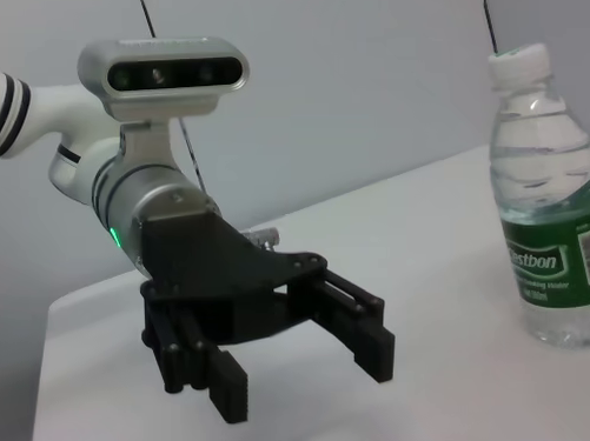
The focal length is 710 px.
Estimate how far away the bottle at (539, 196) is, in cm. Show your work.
Physical size ≈ 17.8 cm
Edges: (539, 45), (539, 338)
Size in pixels = 338 - 45 = 293 px
Distance from the camera = focal length × physical size / size in pixels = 710 × 17.8 / 293 = 43.1 cm
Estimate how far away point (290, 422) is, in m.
0.44
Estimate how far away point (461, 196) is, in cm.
76.0
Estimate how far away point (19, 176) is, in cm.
84.3
